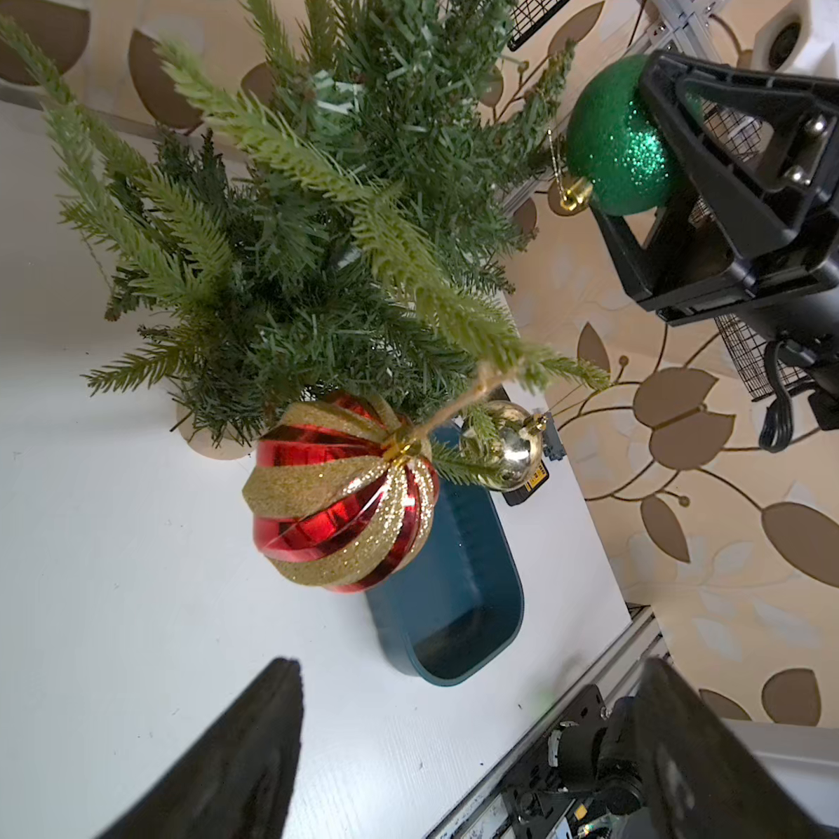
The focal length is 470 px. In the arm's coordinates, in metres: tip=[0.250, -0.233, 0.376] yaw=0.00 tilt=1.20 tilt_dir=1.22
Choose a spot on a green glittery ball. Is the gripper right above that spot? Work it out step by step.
Green glittery ball: at (620, 156)
Spot straight below the gripper: (118, 734)
Gap right in the picture ≈ 0.050 m
Gap up in the picture ≈ 0.191 m
Picture right, in the arm's axes = (cos(yaw), sin(yaw)) = (cos(0.00), sin(0.00)) = (1.000, 0.000)
Picture up, in the arm's axes = (-sin(yaw), cos(yaw)) = (0.000, 1.000)
Move = gap right × picture right + gap up × picture up = 0.050 × (1.000, 0.000) + 0.191 × (0.000, 1.000) = (0.050, 0.191) m
Target = tip + move = (0.250, -0.233) + (0.050, 0.191) = (0.300, -0.042) m
Length of the move = √(0.050² + 0.191²) = 0.197 m
Lined up (within 0.02 m)? 0.197 ≥ 0.02, so no
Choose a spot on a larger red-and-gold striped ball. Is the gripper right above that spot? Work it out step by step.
Larger red-and-gold striped ball: at (344, 486)
Spot straight below the gripper: (118, 734)
Gap right in the picture ≈ -0.007 m, ignoring height (the point only appears right of the landing spot because of the viewpoint)
Gap up in the picture ≈ 0.060 m
Picture right, in the arm's axes = (cos(yaw), sin(yaw)) = (cos(0.00), sin(0.00)) = (1.000, 0.000)
Picture up, in the arm's axes = (-sin(yaw), cos(yaw)) = (0.000, 1.000)
Move = gap right × picture right + gap up × picture up = -0.007 × (1.000, 0.000) + 0.060 × (0.000, 1.000) = (-0.007, 0.060) m
Target = tip + move = (0.250, -0.233) + (-0.007, 0.060) = (0.243, -0.173) m
Length of the move = √((-0.007)² + 0.060²) = 0.060 m
Lined up (within 0.02 m)? 0.060 ≥ 0.02, so no
